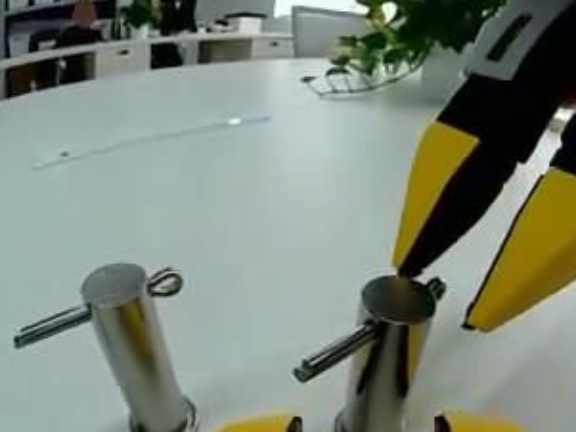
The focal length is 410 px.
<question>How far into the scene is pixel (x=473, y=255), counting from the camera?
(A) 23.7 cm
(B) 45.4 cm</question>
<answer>(A) 23.7 cm</answer>
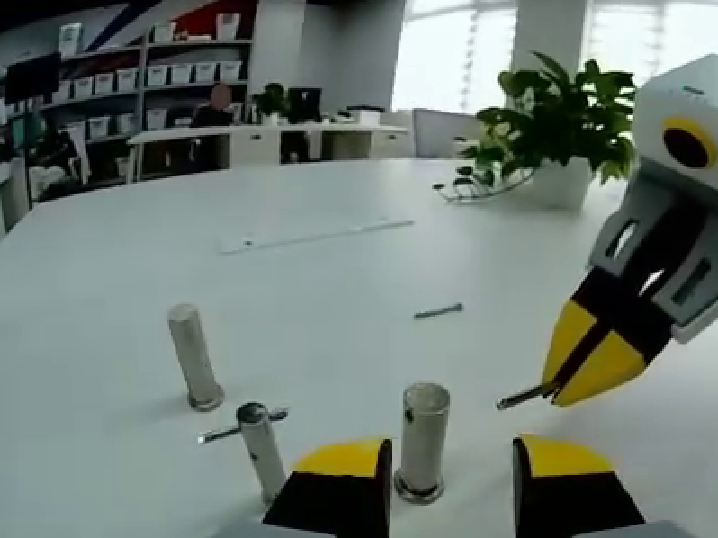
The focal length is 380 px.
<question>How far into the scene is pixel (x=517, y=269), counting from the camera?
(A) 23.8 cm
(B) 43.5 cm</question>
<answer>(B) 43.5 cm</answer>
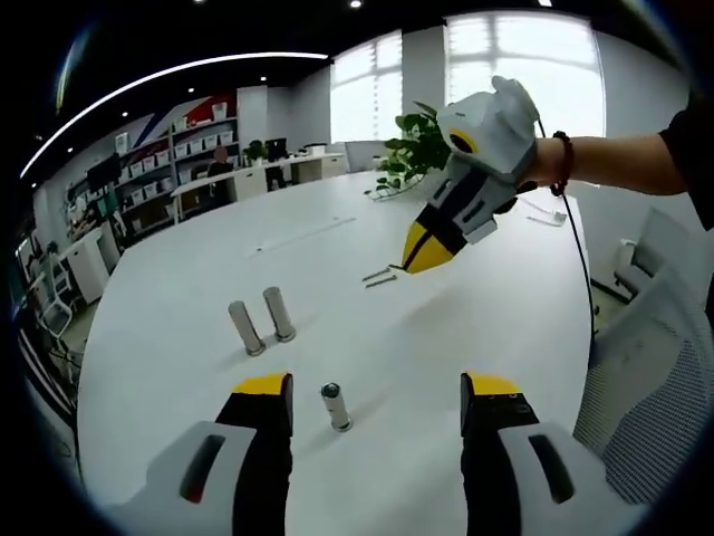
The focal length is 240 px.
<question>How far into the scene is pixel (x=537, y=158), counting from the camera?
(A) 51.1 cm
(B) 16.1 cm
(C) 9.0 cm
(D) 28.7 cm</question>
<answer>(B) 16.1 cm</answer>
